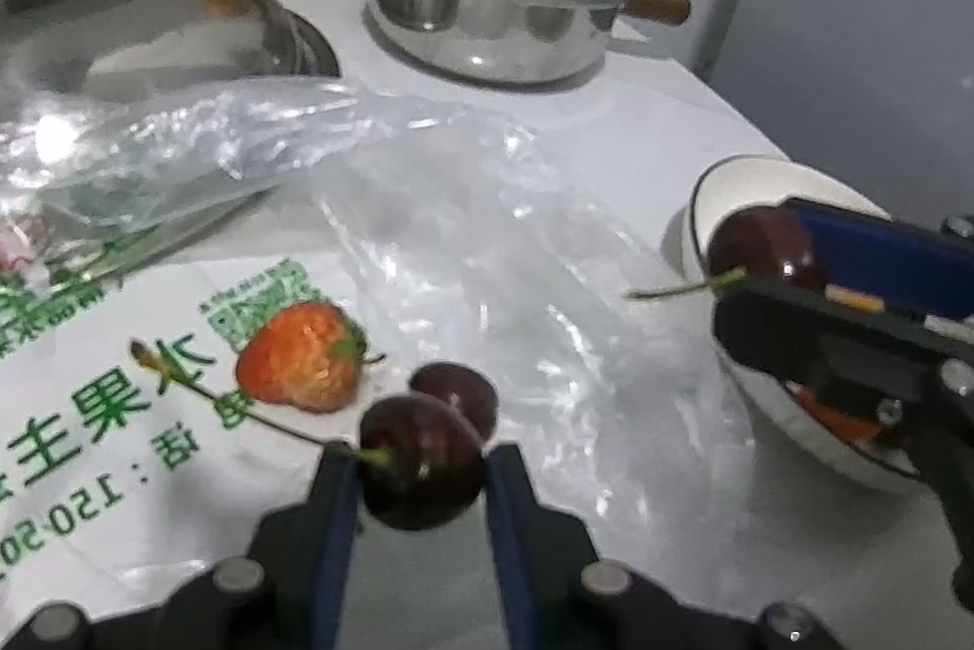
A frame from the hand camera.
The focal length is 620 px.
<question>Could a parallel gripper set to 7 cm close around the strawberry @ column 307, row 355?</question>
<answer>yes</answer>
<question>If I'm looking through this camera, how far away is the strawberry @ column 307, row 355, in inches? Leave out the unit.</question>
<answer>6.6</answer>
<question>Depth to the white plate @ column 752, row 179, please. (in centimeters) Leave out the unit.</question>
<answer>26.5</answer>
